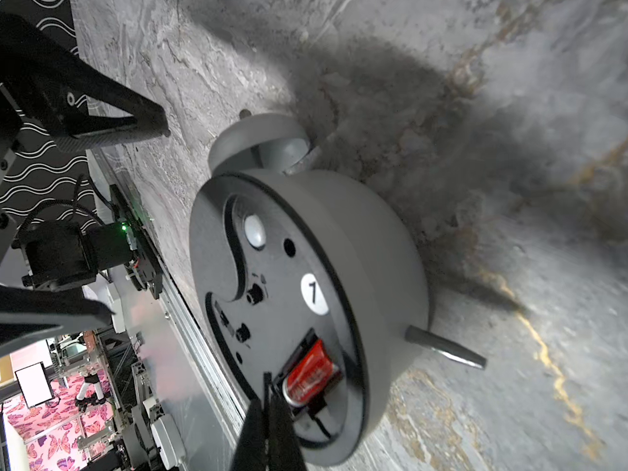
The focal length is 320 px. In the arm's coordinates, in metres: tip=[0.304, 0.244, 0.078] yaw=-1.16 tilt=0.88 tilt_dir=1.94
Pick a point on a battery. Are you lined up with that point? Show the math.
Battery: at (309, 371)
Going straight down, the gripper lands at: (332, 373)
Offset right in the picture ≈ -0.009 m
Offset up in the picture ≈ -0.006 m
Picture right, in the arm's axes = (cos(yaw), sin(yaw)) = (cos(-1.16), sin(-1.16)) = (0.399, -0.917)
Picture up, in the arm's axes = (-sin(yaw), cos(yaw)) = (0.917, 0.399)
Move = offset right × picture right + offset up × picture up = -0.009 × (0.399, -0.917) + (-0.006) × (0.917, 0.399) = (-0.009, 0.006) m
New position = tip + move = (0.304, 0.244) + (-0.009, 0.006) = (0.295, 0.250) m
Length of the move = √((-0.009)² + 0.006²) = 0.011 m
Lined up (within 0.02 m)? 0.011 < 0.02, so yes
